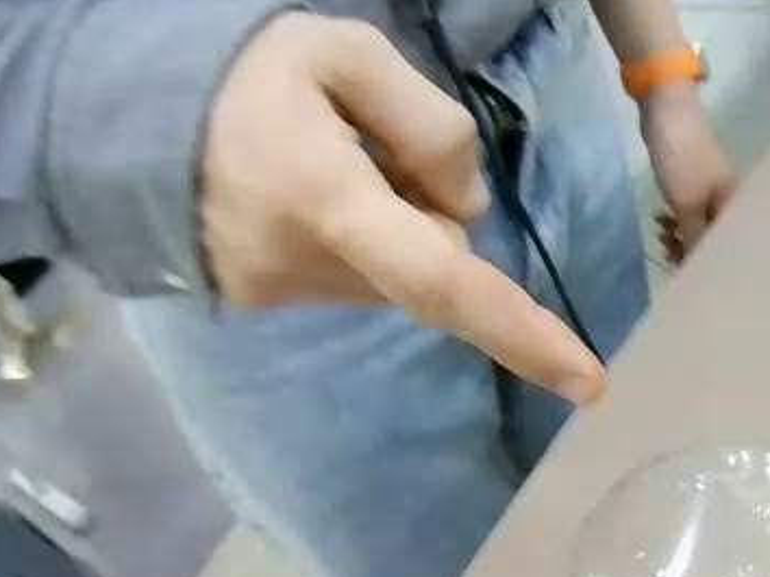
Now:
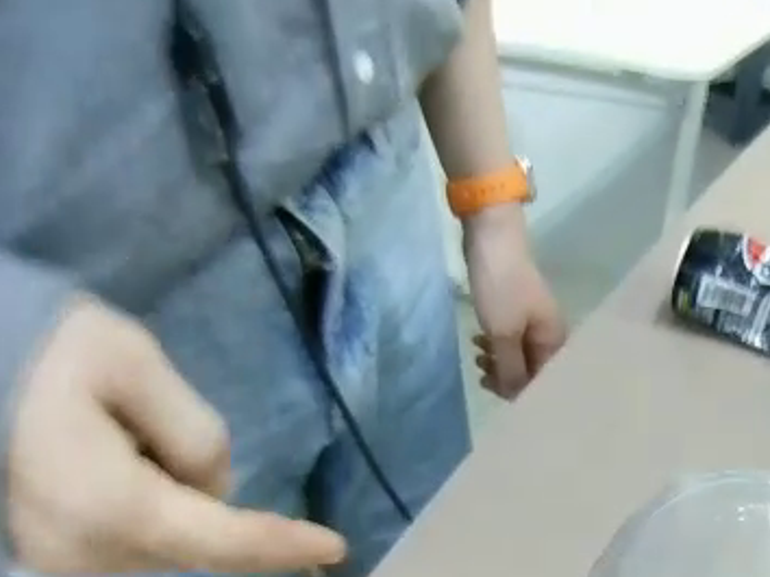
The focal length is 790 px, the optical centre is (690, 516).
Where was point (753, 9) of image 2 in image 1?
out of view
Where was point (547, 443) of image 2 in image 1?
[733, 283]
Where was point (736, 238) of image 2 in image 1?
out of view
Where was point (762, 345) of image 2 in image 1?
out of view
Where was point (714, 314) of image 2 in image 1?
out of view
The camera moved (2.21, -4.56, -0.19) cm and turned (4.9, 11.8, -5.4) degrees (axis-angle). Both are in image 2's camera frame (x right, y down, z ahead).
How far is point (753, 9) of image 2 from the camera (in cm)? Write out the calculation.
Match in image 1: out of view, so can't triangulate
Depth ≈ 114.9 cm
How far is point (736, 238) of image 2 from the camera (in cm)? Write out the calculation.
Match in image 1: out of view, so can't triangulate
Depth ≈ 42.8 cm
